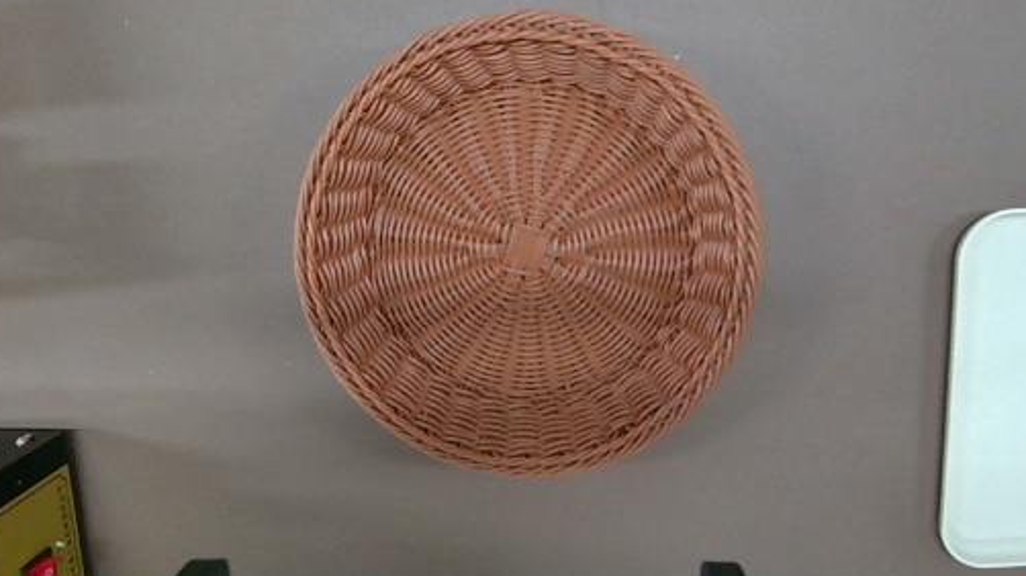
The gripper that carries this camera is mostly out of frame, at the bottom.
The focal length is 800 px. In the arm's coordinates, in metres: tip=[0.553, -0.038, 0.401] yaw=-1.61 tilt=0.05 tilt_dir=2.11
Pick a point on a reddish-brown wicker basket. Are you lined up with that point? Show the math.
Reddish-brown wicker basket: pixel (528, 246)
Going straight down, the gripper lands at: (533, 286)
Gap right in the image ≈ -0.003 m
Gap up in the image ≈ 0.027 m
Image right, in the arm's axes = (cos(yaw), sin(yaw)) = (cos(-1.61), sin(-1.61)) = (-0.039, -0.999)
Image up, in the arm's axes = (-sin(yaw), cos(yaw)) = (0.999, -0.039)
Move = gap right · image right + gap up · image up = -0.003 · (-0.039, -0.999) + 0.027 · (0.999, -0.039) = (0.027, 0.002) m
Goal = tip + move = (0.553, -0.038) + (0.027, 0.002) = (0.580, -0.036) m
Length of the move = √(0.027² + 0.002²) = 0.027 m
Lined up (within 0.02 m)? 0.027 ≥ 0.02, so no
